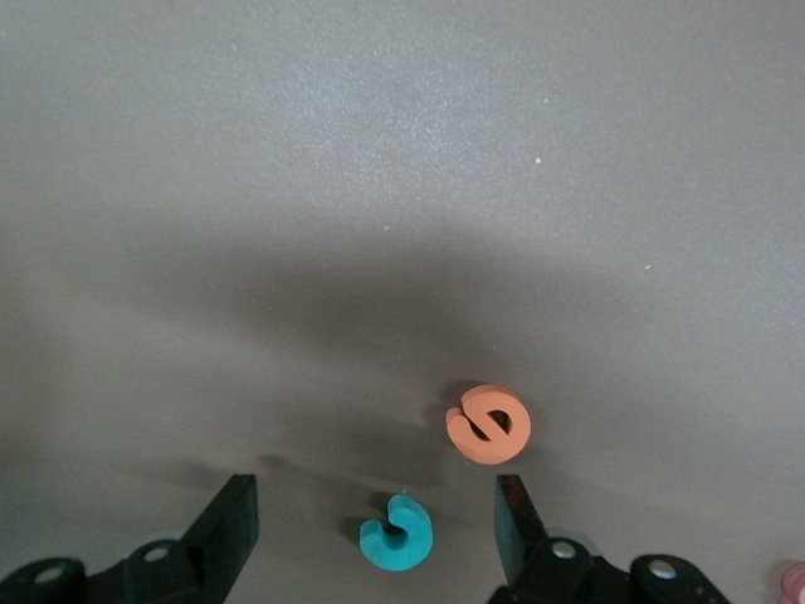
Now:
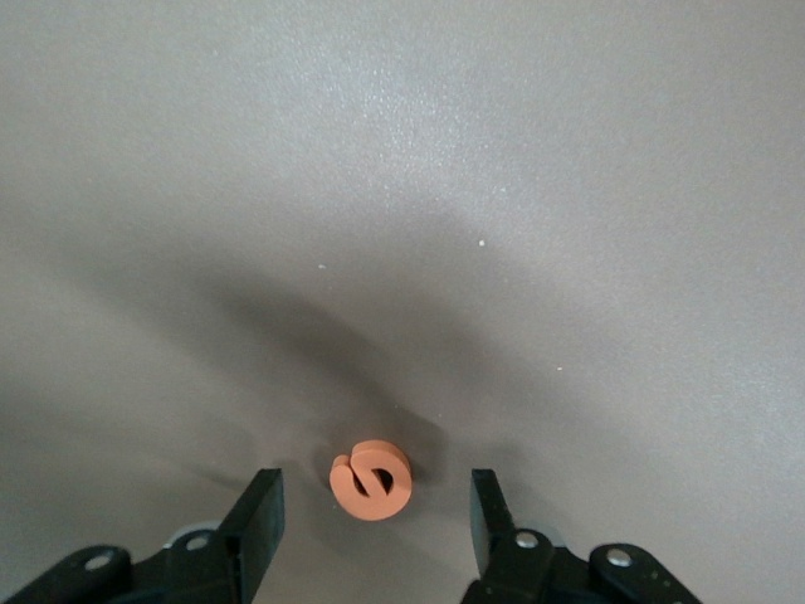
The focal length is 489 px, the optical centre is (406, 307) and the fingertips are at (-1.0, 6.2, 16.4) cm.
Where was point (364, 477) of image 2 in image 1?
[481, 422]
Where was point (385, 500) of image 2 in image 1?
[506, 440]
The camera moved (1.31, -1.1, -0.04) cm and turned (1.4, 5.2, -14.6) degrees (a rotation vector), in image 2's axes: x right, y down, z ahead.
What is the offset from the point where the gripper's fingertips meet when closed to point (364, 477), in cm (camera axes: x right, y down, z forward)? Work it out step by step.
In image 1: (481, 422)
Lens distortion: small
Corrected for the turn = (481, 422) rotated by (-1.4, -5.2, 14.6) degrees = (404, 443)
Disparity in x = 404 - 364 = 40 px
Pixels from centre = 404 - 406 = -2 px
Depth = (focal length * move right - pixels from centre * move ahead) / disparity = (489 * 1.31 - (-2) * (-0.04)) / 40 = (640.59 - 0.08) / 40 = 640.51 / 40 = 16.0 cm
Right of the camera = (x - centre x) * depth / focal length = (364 - 406) * 16.0 / 489 = -1.4 cm
Down from the camera = (y - centre y) * depth / focal length = (477 - 307) * 16.0 / 489 = 5.6 cm
Offset = (right, down, depth) - fingertips = (-1.4, 5.6, 16.0) - (-1.0, 6.2, 16.4) = (-0.4, -0.6, -0.4) cm
Would the fingertips close on that exact spot? yes
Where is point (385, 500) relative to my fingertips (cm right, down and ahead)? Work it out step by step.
In image 1: (506, 440)
Lens distortion: small
Corrected for the turn = (506, 440) rotated by (-1.4, -5.2, 14.6) degrees = (424, 467)
Disparity in x = 424 - 385 = 39 px
Pixels from centre = 424 - 406 = 18 px
Depth = (focal length * move right - pixels from centre * move ahead) / disparity = (489 * 1.31 - 18 * (-0.04)) / 39 = (640.59 - (-0.72)) / 39 = 641.31 / 39 = 16.4 cm
Right of the camera = (x - centre x) * depth / focal length = (385 - 406) * 16.4 / 489 = -0.7 cm
Down from the camera = (y - centre y) * depth / focal length = (500 - 307) * 16.4 / 489 = 6.5 cm
Offset = (right, down, depth) - fingertips = (-0.7, 6.5, 16.4) - (-1.0, 6.2, 16.4) = (0.3, 0.3, 0.0) cm
Would the fingertips close on that exact spot? yes
